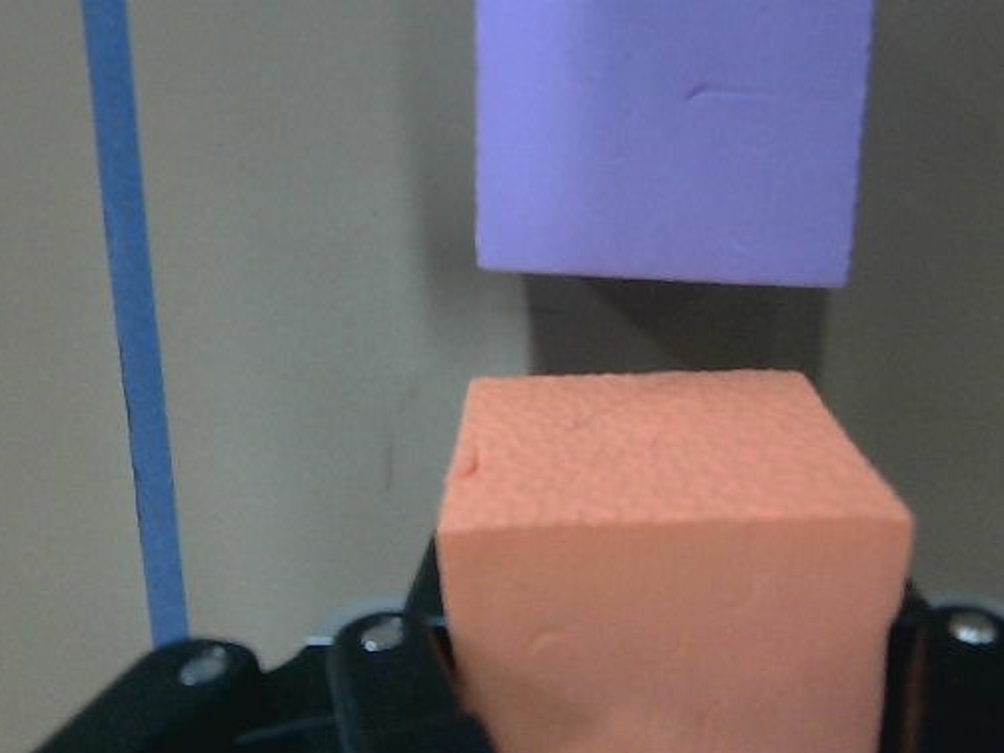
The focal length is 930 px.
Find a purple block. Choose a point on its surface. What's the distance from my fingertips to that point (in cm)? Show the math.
Where the fingertips would meet: at (648, 542), depth: about 15.9 cm
Purple block: at (677, 80), depth: about 14.5 cm
Forward = object depth - fingertip depth = 14.5 - 15.9 = -1.4 cm
Right of the fingertips: about 0.3 cm
Down from the fingertips: about -7.5 cm
Total distance = sqrt(forward^2 + right^2 + down^2) = sqrt((-1.4)^2 + 0.3^2 + (-7.5)^2) = 7.6 cm
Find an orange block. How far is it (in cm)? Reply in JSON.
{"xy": [665, 558], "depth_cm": 11.4}
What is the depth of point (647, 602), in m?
0.115
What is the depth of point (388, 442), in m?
0.224
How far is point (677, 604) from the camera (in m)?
0.116
